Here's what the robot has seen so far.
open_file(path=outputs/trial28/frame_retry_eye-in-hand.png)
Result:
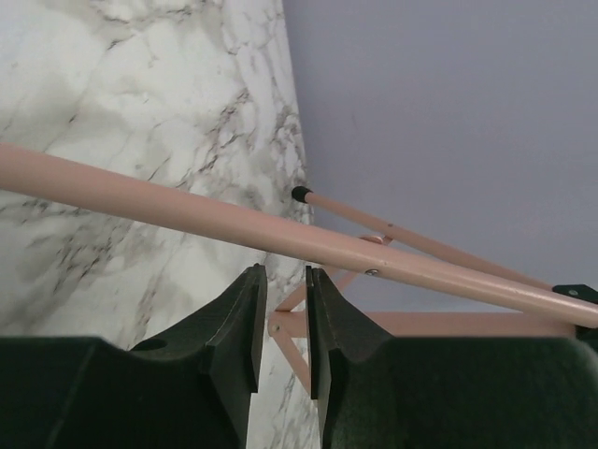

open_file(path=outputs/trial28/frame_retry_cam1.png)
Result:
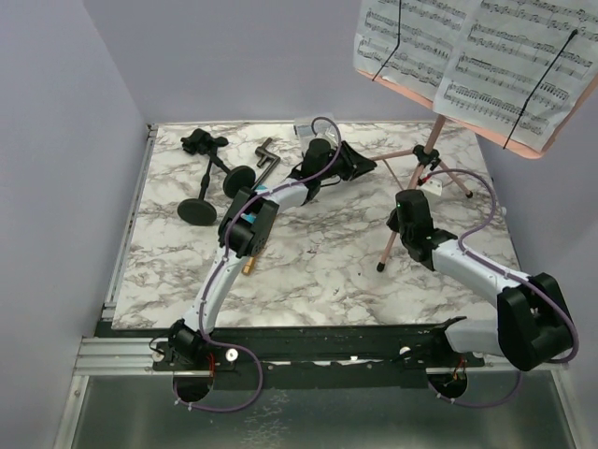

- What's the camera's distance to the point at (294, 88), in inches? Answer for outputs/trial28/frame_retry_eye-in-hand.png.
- 19.5 inches, roughly.
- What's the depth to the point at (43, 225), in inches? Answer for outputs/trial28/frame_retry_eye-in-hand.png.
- About 5.7 inches.
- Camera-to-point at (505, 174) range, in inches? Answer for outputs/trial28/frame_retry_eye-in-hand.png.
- 19.8 inches, roughly.
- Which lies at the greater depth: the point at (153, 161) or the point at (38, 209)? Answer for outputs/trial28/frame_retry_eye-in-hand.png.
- It's the point at (153, 161).
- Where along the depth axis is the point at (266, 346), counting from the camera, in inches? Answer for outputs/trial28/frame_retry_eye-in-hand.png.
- About 13.9 inches.
